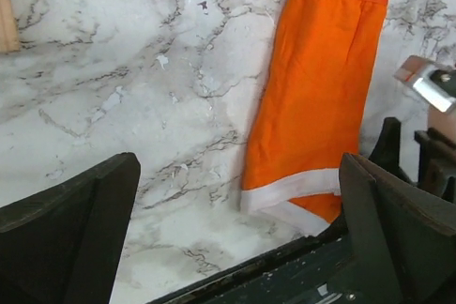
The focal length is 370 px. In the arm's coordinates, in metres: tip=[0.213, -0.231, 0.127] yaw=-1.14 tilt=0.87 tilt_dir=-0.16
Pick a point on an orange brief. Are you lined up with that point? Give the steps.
Orange brief: pixel (309, 120)
Where the gripper would land if lowered vertically: (148, 117)
Error right in the image ≈ 0.120 m
Error up in the image ≈ -0.012 m
Image right, in the arm's axes = (cos(yaw), sin(yaw)) = (cos(-1.14), sin(-1.14)) = (0.418, -0.909)
Image up, in the arm's axes = (-sin(yaw), cos(yaw)) = (0.909, 0.418)
Move = error right × image right + error up × image up = 0.120 × (0.418, -0.909) + (-0.012) × (0.909, 0.418) = (0.039, -0.114) m
Goal = tip + move = (0.213, -0.231) + (0.039, -0.114) = (0.252, -0.345) m
Length of the move = √(0.039² + (-0.114)²) = 0.120 m
Lined up (within 0.02 m)? 0.120 ≥ 0.02, so no
